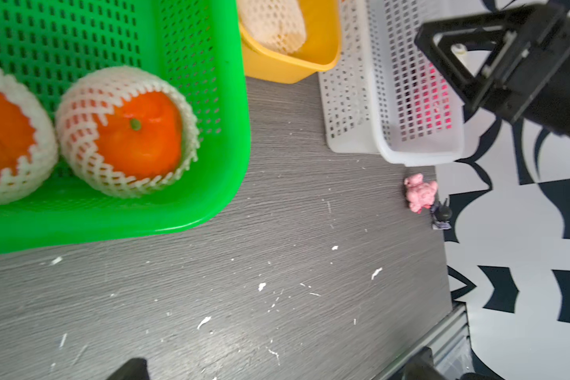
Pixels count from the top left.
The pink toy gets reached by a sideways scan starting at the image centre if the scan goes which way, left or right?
Right.
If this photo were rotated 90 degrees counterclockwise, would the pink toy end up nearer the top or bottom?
Top.
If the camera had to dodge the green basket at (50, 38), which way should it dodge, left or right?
Right.
